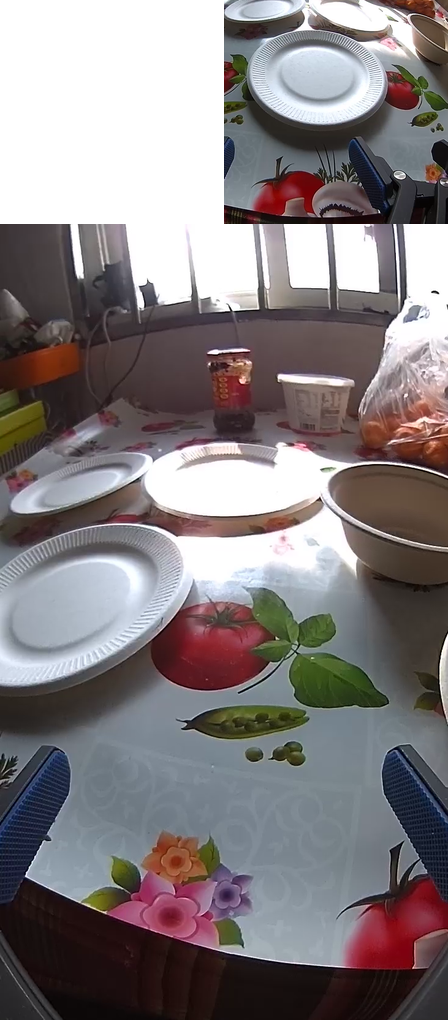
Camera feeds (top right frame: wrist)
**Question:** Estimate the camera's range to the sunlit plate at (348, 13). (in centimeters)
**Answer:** About 34.0 cm

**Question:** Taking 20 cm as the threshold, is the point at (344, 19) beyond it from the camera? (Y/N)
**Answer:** Y

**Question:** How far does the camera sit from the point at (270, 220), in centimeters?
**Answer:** About 11.5 cm

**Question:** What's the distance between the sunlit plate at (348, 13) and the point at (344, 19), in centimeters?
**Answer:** About 3.4 cm

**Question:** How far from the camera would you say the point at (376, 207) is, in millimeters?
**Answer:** About 80 mm

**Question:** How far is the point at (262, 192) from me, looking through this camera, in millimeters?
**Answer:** About 129 mm

